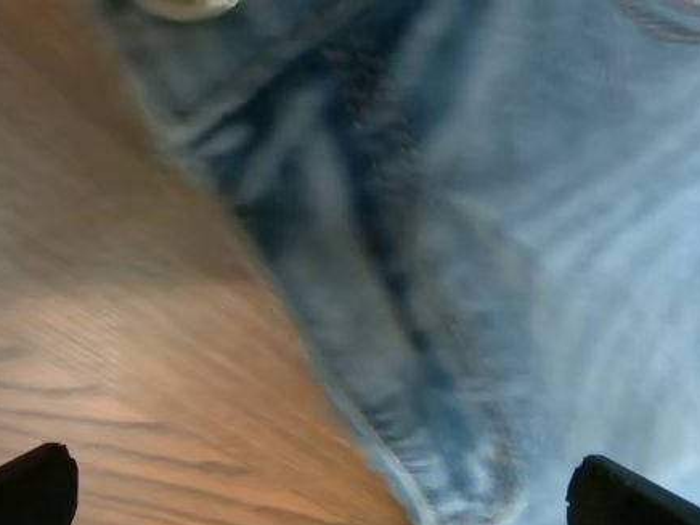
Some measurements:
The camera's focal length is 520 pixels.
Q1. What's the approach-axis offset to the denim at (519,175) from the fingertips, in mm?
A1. about 126 mm

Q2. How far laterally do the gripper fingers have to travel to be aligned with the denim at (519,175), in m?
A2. 0.07 m to the right

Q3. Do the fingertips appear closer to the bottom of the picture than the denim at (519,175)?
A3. yes

